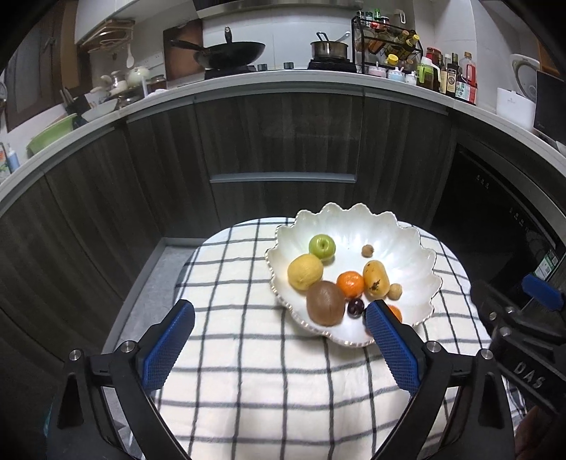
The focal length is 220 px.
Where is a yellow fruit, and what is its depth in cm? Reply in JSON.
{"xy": [305, 270], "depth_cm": 32.0}
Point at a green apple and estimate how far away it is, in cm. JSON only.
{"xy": [321, 245], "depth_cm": 37.9}
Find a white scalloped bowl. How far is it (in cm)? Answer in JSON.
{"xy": [354, 227], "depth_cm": 42.1}
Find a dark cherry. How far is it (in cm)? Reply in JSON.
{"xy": [356, 304], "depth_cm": 30.0}
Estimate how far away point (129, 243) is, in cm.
83.4
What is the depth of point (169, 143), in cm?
73.8
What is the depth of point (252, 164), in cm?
79.8
